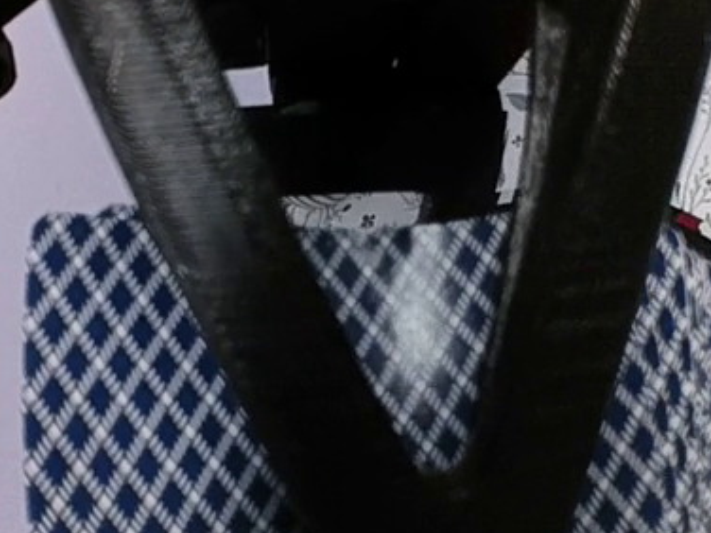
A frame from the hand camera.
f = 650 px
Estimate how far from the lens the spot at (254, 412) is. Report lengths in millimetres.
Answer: Around 48 mm
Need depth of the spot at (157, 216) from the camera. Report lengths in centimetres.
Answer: Around 4.5 cm
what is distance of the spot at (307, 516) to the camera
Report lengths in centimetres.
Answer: Around 4.9 cm
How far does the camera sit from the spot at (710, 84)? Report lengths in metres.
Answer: Around 0.356 m
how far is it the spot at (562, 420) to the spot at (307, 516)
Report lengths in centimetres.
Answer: Around 2.2 cm
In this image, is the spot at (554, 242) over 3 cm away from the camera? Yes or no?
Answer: Yes
